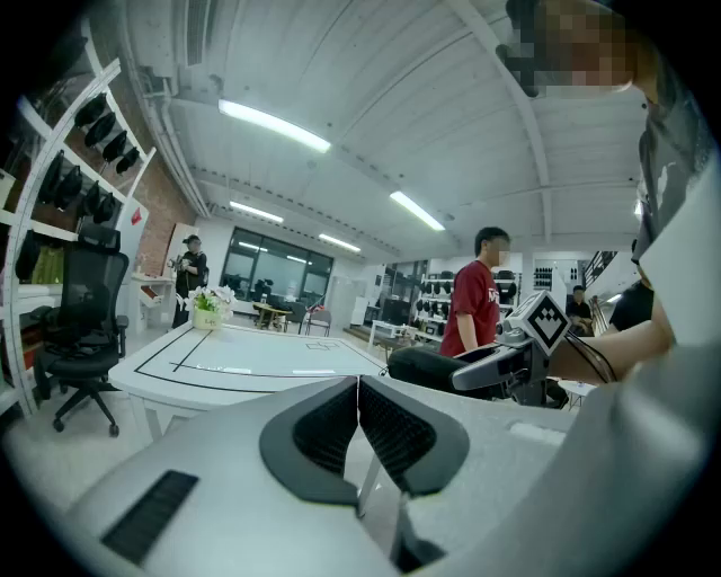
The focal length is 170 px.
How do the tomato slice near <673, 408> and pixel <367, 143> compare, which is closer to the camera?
Not found.
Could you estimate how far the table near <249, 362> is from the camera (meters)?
0.41 meters.
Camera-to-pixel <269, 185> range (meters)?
2.82 meters.
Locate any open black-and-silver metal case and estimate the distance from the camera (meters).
Not visible.
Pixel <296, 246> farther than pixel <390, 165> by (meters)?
2.76 meters.
